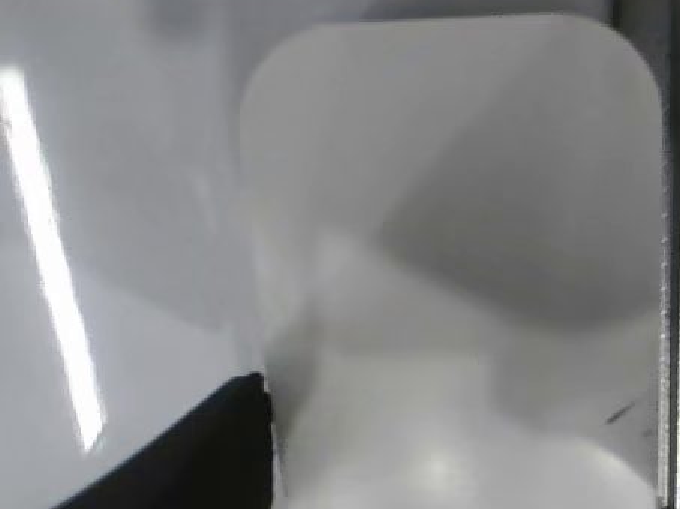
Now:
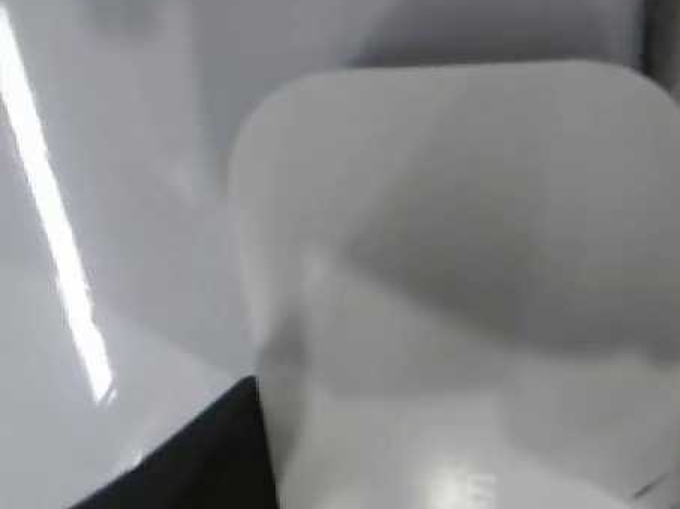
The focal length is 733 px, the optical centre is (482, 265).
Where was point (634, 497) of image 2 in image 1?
[605, 425]
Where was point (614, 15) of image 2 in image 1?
out of view
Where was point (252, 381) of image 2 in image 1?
on the gripper
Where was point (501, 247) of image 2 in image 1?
[478, 180]
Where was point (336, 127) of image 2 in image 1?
[329, 69]
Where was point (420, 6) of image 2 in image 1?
out of view
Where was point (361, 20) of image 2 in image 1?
out of view
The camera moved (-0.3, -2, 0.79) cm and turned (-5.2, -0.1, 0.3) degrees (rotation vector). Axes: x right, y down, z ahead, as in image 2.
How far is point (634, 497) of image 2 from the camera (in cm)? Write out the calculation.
In image 1: (605, 425)
Lens distortion: small
With the camera's turn undone = (605, 425) rotated by (5.2, 0.1, -0.3) degrees = (605, 356)
Disparity in y = 356 - 497 = -141 px
Pixels from centre = 356 - 265 = 91 px
Depth = (focal length * move down - pixels from centre * move ahead) / disparity = (733 * (-2) - 91 * 0.79) / (-141) = (-1466 - 71.89) / (-141) = -1537.89 / (-141) = 10.9 cm
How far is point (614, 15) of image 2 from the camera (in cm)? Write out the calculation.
In image 1: out of view, so can't triangulate
Estimated depth ~ 11.5 cm
